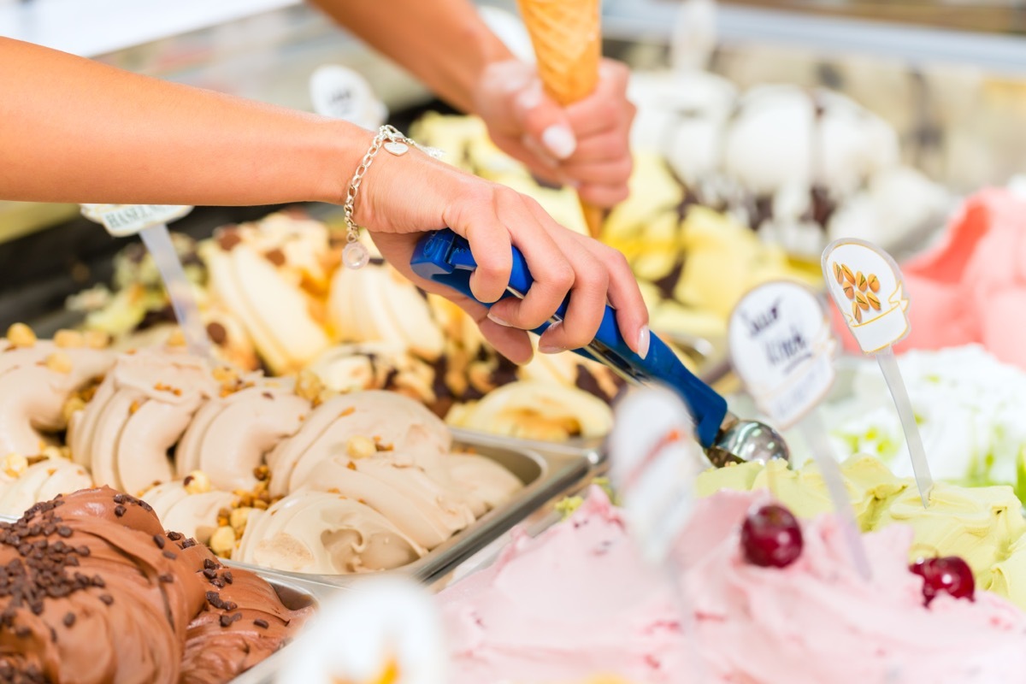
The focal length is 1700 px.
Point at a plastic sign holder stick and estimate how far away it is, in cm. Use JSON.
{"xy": [793, 380], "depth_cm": 62.7}
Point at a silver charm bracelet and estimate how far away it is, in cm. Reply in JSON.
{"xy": [349, 207], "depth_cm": 73.5}
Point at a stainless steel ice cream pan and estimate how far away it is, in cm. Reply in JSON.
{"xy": [473, 539], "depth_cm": 81.4}
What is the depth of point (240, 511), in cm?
80.8
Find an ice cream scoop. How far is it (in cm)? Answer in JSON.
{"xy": [616, 355], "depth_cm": 74.8}
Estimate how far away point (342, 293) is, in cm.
106.4
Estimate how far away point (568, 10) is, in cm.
88.6
